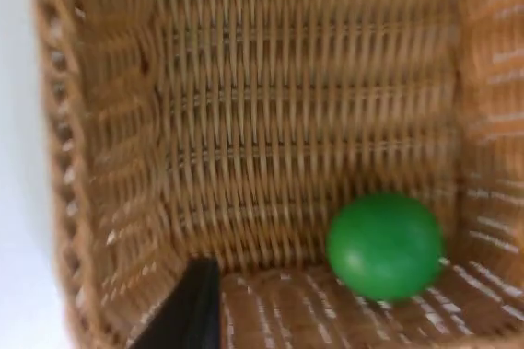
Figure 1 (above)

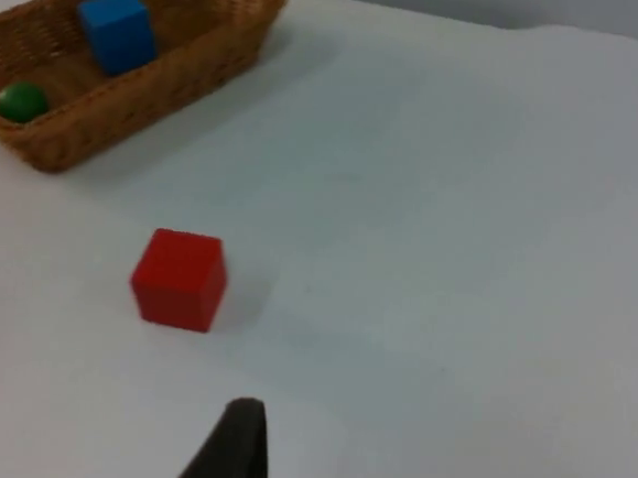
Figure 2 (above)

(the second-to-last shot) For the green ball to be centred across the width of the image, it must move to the left.
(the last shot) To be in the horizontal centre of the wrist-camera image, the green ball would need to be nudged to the right.
